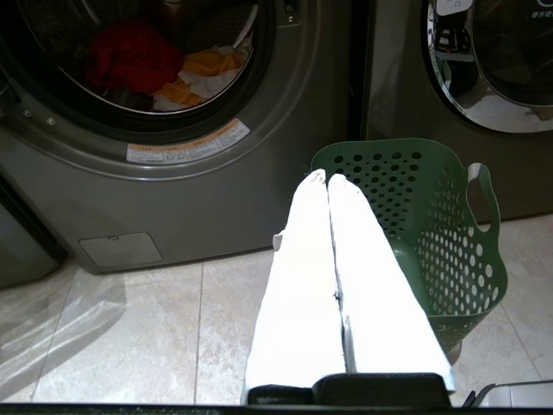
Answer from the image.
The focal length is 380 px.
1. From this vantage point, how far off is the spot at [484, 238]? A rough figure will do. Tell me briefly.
Roughly 57cm.
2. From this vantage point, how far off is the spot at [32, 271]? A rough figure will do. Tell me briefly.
Roughly 93cm.
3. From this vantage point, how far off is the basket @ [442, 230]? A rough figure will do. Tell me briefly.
Roughly 74cm.
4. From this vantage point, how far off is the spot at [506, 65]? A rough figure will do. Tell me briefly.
Roughly 63cm.
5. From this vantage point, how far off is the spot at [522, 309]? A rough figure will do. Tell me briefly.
Roughly 78cm.
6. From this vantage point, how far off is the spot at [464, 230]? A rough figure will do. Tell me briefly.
Roughly 64cm.
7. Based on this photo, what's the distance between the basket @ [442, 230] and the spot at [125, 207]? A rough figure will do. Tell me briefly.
About 65cm.
